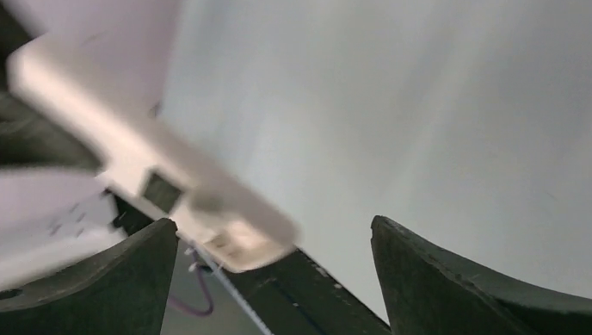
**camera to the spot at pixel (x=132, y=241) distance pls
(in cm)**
Looks like 10.9 centimeters.

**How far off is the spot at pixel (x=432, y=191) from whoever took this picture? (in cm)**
Around 32.1 centimeters.

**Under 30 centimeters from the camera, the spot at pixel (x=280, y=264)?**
Nope.

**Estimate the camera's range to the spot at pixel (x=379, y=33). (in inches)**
The camera is 14.2 inches from the spot at pixel (x=379, y=33).

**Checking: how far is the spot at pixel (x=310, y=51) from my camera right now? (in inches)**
The spot at pixel (x=310, y=51) sits about 16.7 inches away.

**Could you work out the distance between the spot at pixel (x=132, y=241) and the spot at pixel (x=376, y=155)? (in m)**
0.284 meters

